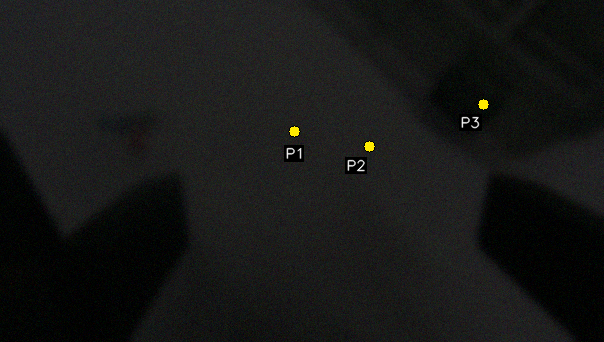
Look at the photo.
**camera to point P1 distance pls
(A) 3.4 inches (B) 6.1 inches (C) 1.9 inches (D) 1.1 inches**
(B)

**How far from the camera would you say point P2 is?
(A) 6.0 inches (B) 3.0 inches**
(A)

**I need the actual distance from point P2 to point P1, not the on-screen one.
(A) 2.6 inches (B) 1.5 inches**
(B)

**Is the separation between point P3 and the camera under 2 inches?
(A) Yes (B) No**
(B)

